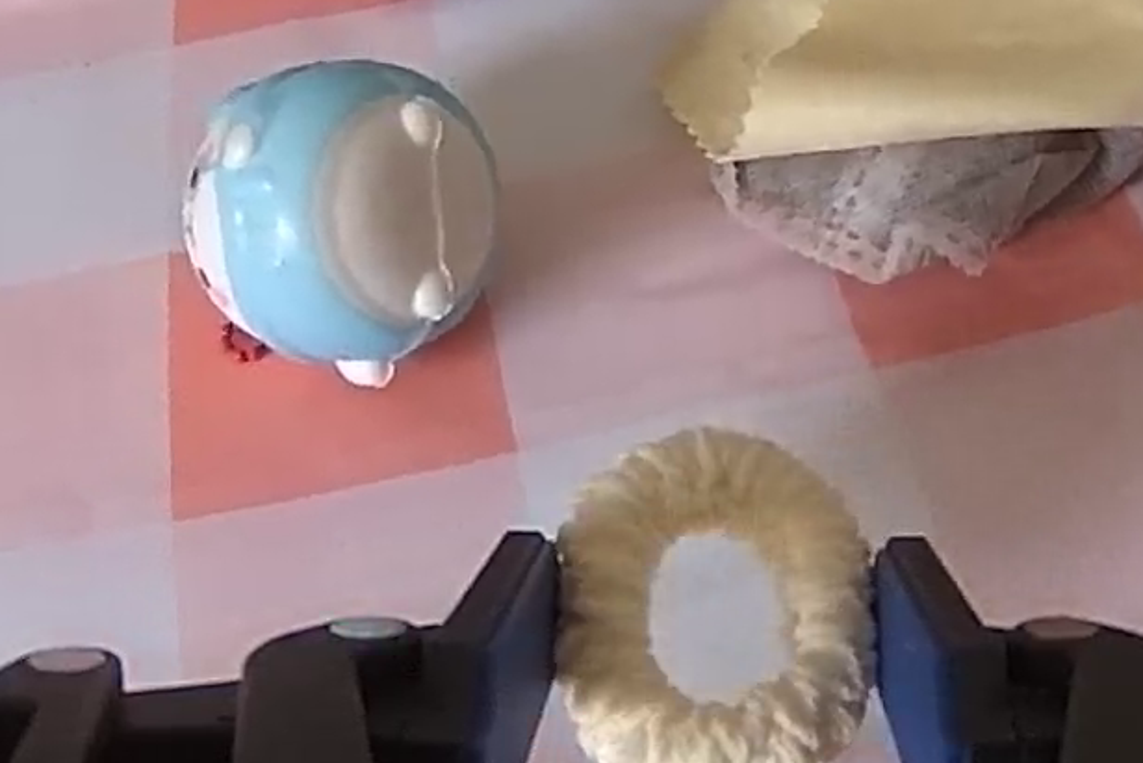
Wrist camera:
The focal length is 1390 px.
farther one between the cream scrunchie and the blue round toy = blue round toy
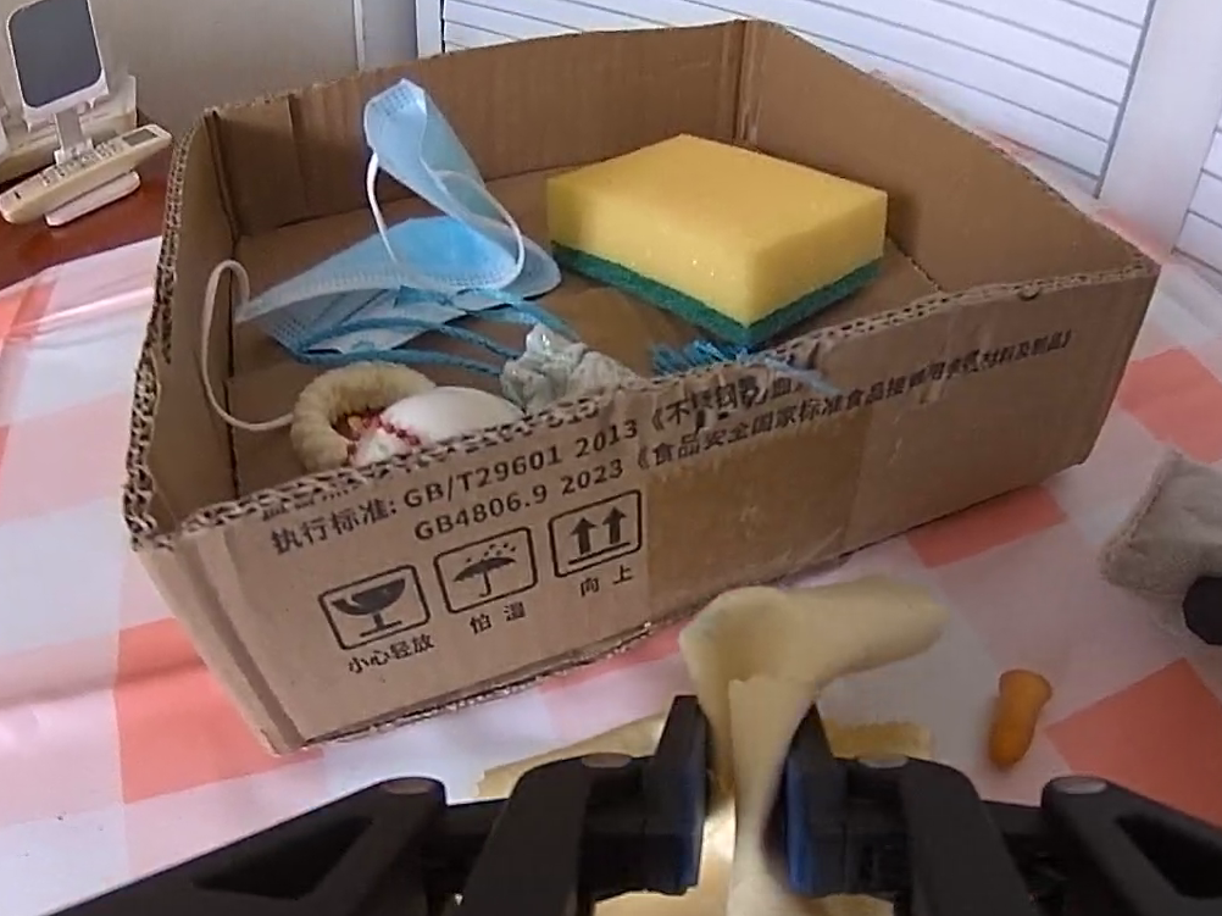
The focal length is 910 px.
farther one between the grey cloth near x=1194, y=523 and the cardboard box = grey cloth
